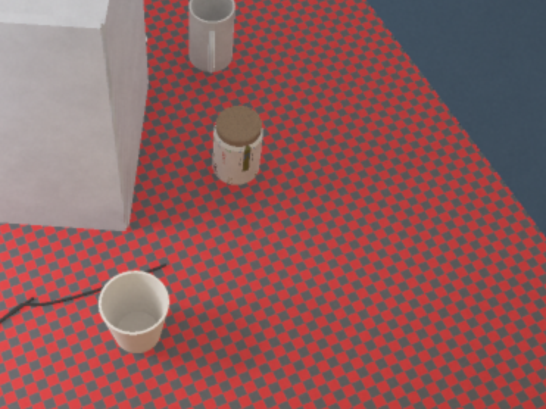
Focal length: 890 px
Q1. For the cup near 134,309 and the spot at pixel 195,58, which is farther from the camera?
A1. the spot at pixel 195,58

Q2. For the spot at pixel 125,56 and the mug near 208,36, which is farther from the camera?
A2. the mug near 208,36

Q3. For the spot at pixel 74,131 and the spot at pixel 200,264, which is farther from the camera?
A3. the spot at pixel 200,264

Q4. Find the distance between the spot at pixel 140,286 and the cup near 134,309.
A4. approximately 0.056 meters

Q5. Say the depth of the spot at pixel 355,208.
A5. approximately 1.309 meters

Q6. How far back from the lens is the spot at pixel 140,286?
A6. approximately 1.144 meters

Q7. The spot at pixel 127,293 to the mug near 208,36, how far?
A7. approximately 0.436 meters

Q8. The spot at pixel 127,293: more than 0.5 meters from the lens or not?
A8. yes

